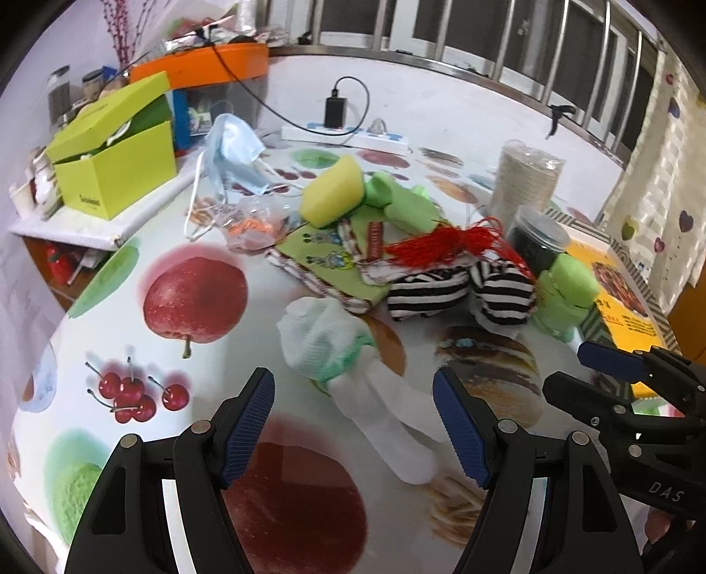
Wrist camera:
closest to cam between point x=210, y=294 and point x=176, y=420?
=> point x=176, y=420
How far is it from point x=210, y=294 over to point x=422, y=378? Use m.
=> 0.159 m
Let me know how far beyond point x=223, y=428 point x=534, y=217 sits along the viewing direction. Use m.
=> 0.158 m
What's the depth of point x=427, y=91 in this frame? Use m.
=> 0.457 m
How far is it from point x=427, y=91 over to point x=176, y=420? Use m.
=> 0.684 m
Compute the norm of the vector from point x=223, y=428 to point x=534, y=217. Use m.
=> 0.309 m
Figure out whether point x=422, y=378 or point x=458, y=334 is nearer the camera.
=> point x=422, y=378
